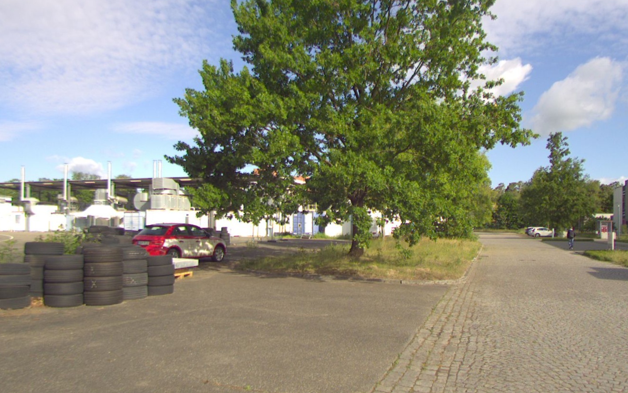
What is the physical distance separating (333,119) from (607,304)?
722 cm

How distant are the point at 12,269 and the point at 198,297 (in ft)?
10.4

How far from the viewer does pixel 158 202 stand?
56.8 meters

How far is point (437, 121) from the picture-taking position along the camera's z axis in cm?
1324

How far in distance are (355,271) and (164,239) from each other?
6627 millimetres

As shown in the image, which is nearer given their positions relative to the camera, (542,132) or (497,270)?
(542,132)

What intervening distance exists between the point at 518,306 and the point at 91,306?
788 centimetres

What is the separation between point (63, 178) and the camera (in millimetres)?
65320

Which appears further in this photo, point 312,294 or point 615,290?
point 615,290

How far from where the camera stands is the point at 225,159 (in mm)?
13629

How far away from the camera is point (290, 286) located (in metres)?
11.2

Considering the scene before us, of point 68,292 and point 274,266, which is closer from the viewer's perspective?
point 68,292

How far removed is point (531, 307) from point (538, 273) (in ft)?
22.4

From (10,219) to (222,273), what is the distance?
69.8 metres

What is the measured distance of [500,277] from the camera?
46.4 ft

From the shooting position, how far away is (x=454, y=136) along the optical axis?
11897 mm

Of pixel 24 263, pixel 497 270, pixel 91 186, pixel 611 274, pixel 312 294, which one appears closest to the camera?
pixel 24 263

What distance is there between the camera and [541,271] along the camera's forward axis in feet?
51.6

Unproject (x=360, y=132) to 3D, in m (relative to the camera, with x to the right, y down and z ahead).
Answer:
(1.19, -1.55, 12.06)

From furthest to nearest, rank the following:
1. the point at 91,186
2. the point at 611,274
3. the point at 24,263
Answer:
the point at 91,186 > the point at 611,274 > the point at 24,263

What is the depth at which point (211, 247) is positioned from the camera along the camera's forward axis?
17.7 metres

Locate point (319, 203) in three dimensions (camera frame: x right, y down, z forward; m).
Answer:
(0.15, 0.18, 12.65)

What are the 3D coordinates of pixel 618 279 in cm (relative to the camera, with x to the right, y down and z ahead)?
(854, 224, 1302)
